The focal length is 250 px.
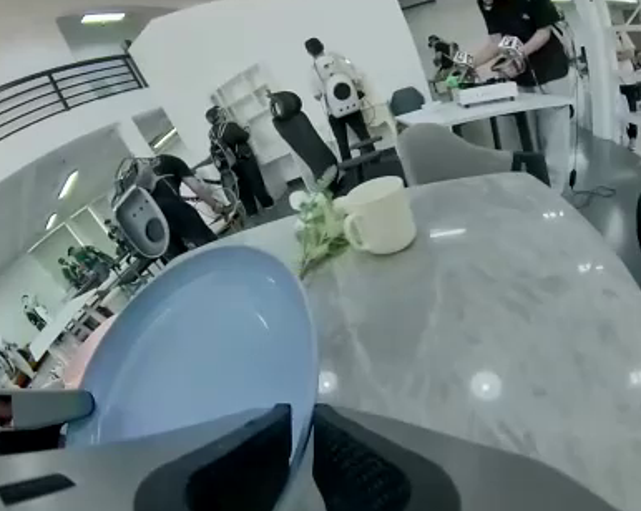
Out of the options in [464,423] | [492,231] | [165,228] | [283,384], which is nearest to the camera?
[283,384]

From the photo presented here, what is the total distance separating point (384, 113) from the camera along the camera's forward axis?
291.6 cm

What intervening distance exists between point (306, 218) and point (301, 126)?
4.068 feet

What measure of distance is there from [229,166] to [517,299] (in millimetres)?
3194

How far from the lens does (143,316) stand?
18.9cm

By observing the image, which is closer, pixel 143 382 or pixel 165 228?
pixel 143 382

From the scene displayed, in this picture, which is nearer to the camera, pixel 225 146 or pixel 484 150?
pixel 484 150

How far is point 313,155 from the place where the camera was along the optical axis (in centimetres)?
146.6

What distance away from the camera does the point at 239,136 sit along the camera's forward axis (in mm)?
2836

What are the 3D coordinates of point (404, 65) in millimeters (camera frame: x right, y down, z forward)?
(1081, -2431, 2783)

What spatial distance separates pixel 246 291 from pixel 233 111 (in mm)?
4135

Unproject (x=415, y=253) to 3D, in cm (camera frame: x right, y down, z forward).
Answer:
(13.7, -0.5, 35.0)

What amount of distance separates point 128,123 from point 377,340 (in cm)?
476.8

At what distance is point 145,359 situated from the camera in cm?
17.3

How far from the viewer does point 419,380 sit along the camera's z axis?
203 mm

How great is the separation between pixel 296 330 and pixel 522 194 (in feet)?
1.442

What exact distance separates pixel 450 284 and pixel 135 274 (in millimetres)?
3066

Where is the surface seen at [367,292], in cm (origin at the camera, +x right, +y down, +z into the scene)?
(6.3, 4.8, 32.4)

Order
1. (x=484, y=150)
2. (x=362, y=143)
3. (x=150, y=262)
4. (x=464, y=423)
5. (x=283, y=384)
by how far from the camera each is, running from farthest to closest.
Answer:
(x=150, y=262) > (x=362, y=143) > (x=484, y=150) > (x=464, y=423) > (x=283, y=384)

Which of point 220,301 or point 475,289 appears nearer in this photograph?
point 220,301

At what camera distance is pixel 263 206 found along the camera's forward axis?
355.0 cm

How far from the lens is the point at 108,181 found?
452.6 centimetres

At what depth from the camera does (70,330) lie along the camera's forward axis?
151.3 centimetres
